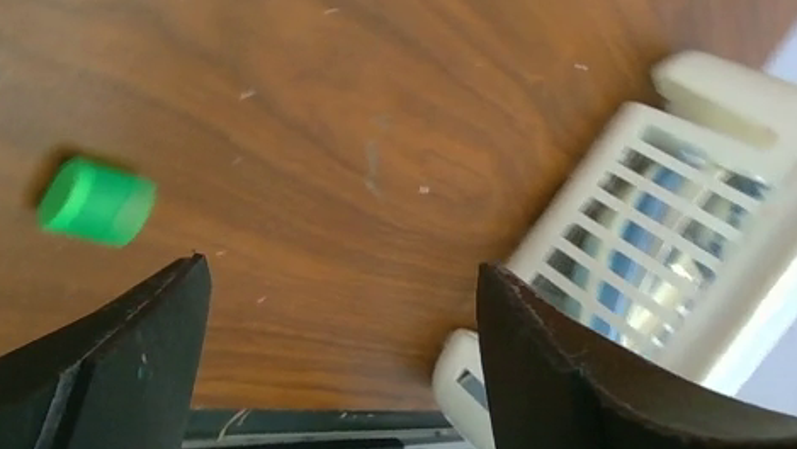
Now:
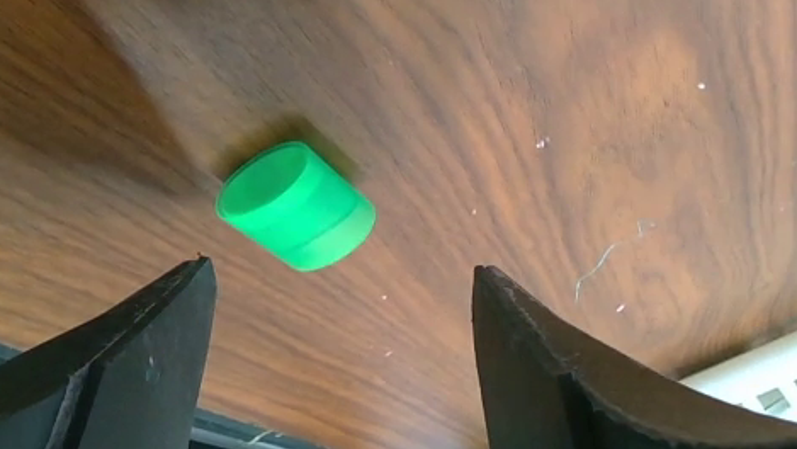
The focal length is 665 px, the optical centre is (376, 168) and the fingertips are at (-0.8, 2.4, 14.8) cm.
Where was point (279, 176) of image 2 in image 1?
[65, 185]
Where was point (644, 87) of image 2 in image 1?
[291, 28]
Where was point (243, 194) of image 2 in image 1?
[49, 208]
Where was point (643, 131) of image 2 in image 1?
[317, 56]
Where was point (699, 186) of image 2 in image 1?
[396, 75]
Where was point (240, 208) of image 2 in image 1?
[50, 216]
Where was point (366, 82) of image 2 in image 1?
[91, 103]
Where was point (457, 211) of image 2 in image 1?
[226, 165]
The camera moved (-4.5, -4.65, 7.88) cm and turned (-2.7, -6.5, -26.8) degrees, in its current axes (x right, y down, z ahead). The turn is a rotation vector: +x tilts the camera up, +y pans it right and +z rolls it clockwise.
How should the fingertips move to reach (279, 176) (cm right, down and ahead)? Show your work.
Match in image 1: (65, 185)
Lens distortion: small
Corrected for the turn = (65, 185) rotated by (2.7, 6.5, 26.8) degrees = (180, 35)
Parallax in y = 35 − 176 = -141 px
Pixels from centre = 35 − 168 = -133 px
Depth = (focal length × move down − pixels from centre × move ahead) ÷ parallax = (665 × (-4.65) − (-133) × 7.88) ÷ (-141) = (-3092.25 − (-1048.04)) ÷ (-141) = -2044.21 ÷ (-141) = 14.5 cm
Right of the camera = (x − centre x) × depth ÷ focal length = (279 − 376) × 14.5 ÷ 665 = -2.1 cm
Down from the camera = (y − centre y) × depth ÷ focal length = (176 − 168) × 14.5 ÷ 665 = 0.2 cm
From the fingertips = (right, down, depth) − fingertips = (-2.1, 0.2, 14.5) − (-0.8, 2.4, 14.8) = (-1.3, -2.2, -0.3) cm
Would closing now pinch that exact spot? maybe
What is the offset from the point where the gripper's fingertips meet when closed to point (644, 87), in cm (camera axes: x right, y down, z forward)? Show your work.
Match in image 1: (291, 28)
Lens distortion: small
Corrected for the turn = (291, 28) rotated by (2.7, 6.5, 26.8) degrees = (444, -10)
Parallax in x = 444 − 644 = -200 px
Pixels from centre = 444 − 376 = 68 px
Depth = (focal length × move right − pixels from centre × move ahead) ÷ parallax = (665 × (-4.5) − 68 × 7.88) ÷ (-200) = (-2992.5 − 535.84) ÷ (-200) = -3528.34 ÷ (-200) = 17.6 cm
Right of the camera = (x − centre x) × depth ÷ focal length = (644 − 376) × 17.6 ÷ 665 = 7.1 cm
Down from the camera = (y − centre y) × depth ÷ focal length = (87 − 168) × 17.6 ÷ 665 = -2.1 cm
From the fingertips = (right, down, depth) − fingertips = (7.1, -2.1, 17.6) − (-0.8, 2.4, 14.8) = (7.9, -4.5, 2.8) cm
Would closing now pinch that exact spot? no
